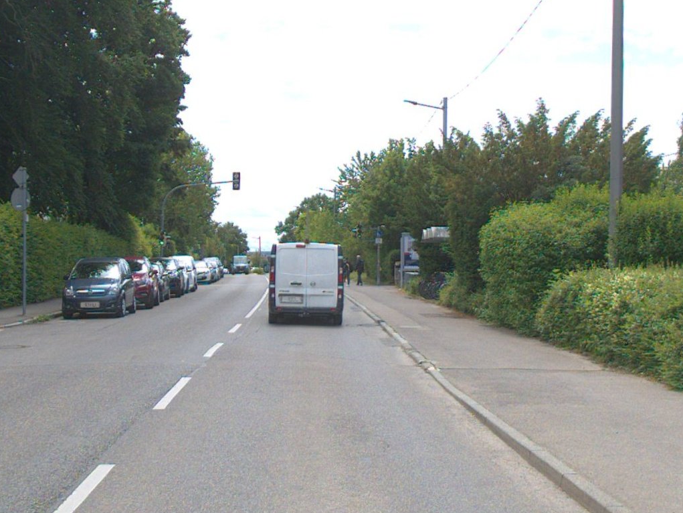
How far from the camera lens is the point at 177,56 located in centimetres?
5388

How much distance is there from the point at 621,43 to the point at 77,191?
30.6 metres

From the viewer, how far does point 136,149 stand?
52.6 m

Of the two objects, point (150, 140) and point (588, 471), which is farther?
point (150, 140)

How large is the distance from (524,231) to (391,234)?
144 ft

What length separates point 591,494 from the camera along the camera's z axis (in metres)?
7.02

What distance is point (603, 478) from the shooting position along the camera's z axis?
7.49 metres

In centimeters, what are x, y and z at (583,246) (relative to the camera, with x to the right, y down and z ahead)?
(520, -22, 2324)

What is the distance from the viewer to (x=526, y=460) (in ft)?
28.2

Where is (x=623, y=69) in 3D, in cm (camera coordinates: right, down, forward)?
(591, -372, 2273)

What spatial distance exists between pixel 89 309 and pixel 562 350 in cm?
1443

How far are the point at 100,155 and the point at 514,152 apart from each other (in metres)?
24.7

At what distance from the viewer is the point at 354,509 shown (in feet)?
21.9

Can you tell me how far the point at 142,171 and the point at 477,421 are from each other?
149ft

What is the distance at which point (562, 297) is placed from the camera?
20.5 meters

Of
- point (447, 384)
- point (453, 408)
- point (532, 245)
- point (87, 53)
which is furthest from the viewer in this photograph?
point (87, 53)

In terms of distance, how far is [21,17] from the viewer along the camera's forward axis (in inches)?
1701

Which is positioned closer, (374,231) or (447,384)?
(447,384)

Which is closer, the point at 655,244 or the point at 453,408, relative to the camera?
the point at 453,408

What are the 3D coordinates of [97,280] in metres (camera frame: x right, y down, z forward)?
(-6.72, 0.63, 29.64)

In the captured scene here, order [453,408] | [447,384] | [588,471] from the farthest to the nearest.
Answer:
1. [447,384]
2. [453,408]
3. [588,471]

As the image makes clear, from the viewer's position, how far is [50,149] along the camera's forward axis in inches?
1726

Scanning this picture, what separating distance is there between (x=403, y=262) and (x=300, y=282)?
3448cm
